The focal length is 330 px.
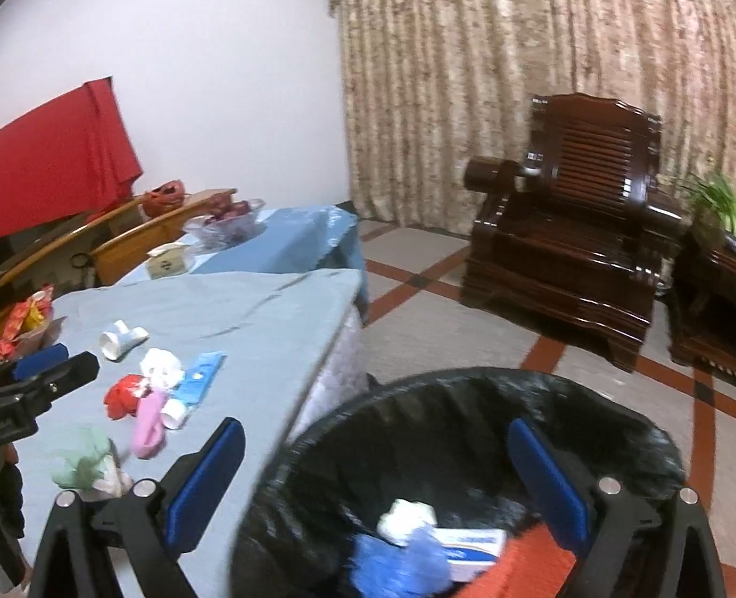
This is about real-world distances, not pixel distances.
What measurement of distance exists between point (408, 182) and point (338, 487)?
2.318 metres

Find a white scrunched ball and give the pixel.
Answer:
(408, 513)

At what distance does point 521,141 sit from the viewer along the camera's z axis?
1614 mm

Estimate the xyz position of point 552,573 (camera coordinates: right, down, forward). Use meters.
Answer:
(0.154, 0.225, 0.166)

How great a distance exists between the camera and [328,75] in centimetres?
217.9

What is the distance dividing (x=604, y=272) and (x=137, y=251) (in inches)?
75.35

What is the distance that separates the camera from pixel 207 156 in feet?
5.781

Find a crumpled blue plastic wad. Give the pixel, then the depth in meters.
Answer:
(403, 574), 0.205 meters

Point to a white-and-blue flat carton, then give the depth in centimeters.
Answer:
(474, 545), 24.5 centimeters

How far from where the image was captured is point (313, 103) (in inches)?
86.04

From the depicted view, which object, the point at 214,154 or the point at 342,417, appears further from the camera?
the point at 214,154

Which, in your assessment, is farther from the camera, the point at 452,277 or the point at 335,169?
the point at 335,169

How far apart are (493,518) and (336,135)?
2715 millimetres

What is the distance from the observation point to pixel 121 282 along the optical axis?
2.636ft

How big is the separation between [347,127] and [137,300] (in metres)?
2.352

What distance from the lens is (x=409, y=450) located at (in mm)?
302

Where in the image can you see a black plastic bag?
(482, 388)

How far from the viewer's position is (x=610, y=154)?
3.750 ft

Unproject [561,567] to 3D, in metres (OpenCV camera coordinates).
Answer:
(0.162, 0.219, 0.165)

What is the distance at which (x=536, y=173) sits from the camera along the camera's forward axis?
1.412 m

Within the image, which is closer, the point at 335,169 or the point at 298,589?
the point at 298,589
